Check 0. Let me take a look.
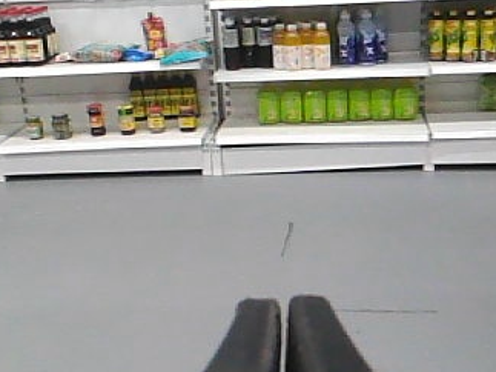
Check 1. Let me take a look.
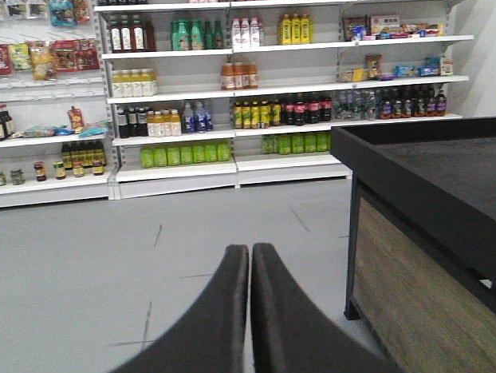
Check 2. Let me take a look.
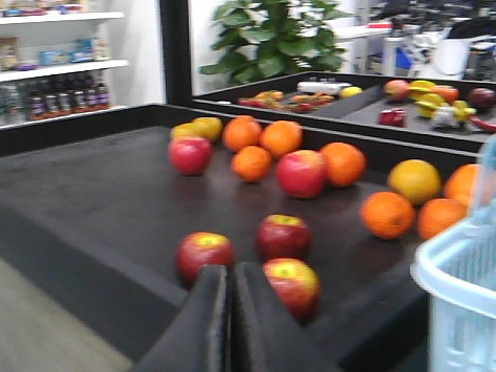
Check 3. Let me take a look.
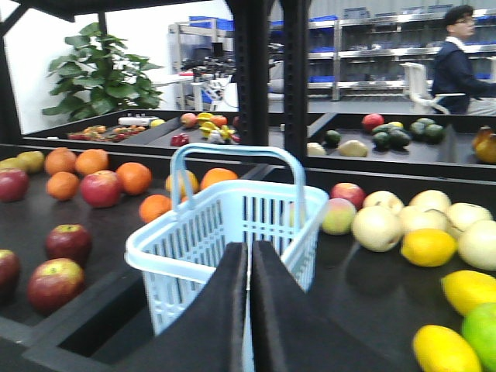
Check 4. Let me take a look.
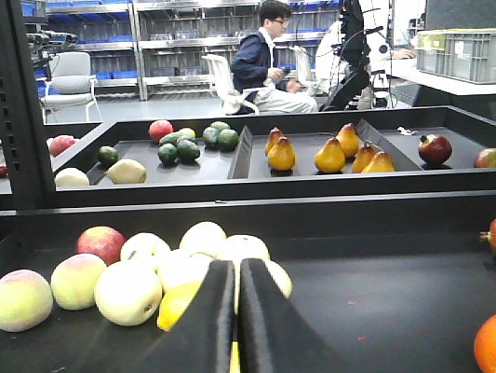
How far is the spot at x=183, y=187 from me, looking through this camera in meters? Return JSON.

{"estimate_m": 0.92}

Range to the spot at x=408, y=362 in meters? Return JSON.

{"estimate_m": 0.53}

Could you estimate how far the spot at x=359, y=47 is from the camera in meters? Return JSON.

{"estimate_m": 2.36}

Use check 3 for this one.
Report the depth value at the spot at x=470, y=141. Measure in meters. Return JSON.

{"estimate_m": 1.41}

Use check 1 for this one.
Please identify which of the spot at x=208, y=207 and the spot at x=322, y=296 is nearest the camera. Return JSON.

{"estimate": "spot at x=322, y=296"}

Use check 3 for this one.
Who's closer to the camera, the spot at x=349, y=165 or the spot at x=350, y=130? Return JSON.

{"estimate": "spot at x=349, y=165"}

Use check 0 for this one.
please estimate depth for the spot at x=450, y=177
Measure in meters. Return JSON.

{"estimate_m": 2.86}

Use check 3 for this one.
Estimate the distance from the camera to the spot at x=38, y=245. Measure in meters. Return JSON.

{"estimate_m": 0.80}

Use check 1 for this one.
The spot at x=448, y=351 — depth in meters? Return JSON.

{"estimate_m": 0.91}

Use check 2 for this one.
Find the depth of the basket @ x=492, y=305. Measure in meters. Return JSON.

{"estimate_m": 0.38}

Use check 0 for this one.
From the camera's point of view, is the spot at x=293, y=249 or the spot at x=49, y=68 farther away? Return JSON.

{"estimate": "spot at x=49, y=68"}

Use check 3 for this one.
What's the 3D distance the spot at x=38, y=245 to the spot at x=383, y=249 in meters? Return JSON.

{"estimate_m": 0.68}

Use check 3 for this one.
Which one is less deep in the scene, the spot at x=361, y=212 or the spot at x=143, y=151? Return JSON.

{"estimate": "spot at x=361, y=212"}

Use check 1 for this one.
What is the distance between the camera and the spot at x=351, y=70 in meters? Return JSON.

{"estimate_m": 3.14}

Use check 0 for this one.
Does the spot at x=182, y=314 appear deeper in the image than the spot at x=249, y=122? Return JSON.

{"estimate": false}

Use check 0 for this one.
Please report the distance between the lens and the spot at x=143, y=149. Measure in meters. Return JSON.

{"estimate_m": 3.15}

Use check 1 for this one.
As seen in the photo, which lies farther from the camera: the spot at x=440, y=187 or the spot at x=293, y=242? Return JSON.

{"estimate": "spot at x=293, y=242"}

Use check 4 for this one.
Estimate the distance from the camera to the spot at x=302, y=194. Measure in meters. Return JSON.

{"estimate_m": 0.93}

